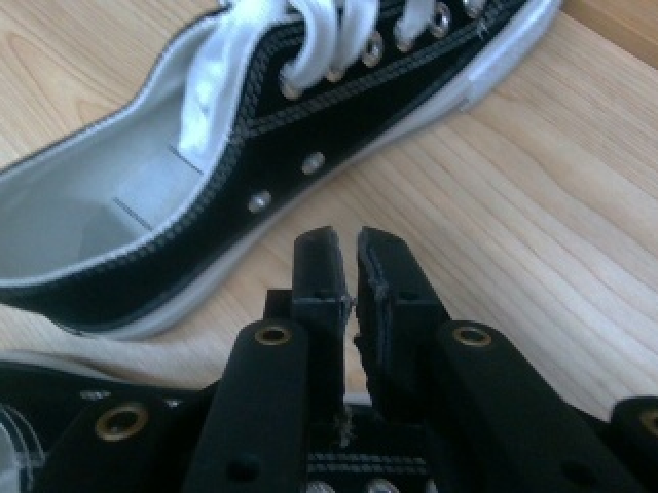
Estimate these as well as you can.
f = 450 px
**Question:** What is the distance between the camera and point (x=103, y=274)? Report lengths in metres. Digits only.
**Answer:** 0.119

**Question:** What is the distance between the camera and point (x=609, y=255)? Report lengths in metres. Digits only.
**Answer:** 0.176

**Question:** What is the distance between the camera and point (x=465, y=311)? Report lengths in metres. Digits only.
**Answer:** 0.173

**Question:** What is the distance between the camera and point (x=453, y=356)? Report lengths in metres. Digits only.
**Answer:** 0.069

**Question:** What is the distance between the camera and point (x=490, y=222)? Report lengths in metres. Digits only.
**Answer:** 0.181

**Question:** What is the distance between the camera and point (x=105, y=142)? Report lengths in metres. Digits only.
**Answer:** 0.147

